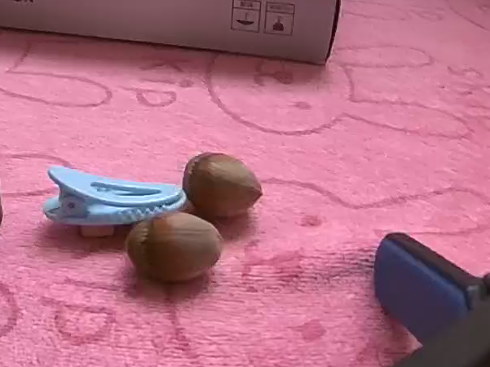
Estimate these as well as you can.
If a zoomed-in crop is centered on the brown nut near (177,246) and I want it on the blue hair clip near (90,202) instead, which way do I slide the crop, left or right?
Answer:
Left.
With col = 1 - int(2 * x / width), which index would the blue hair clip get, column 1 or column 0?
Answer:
Column 1.
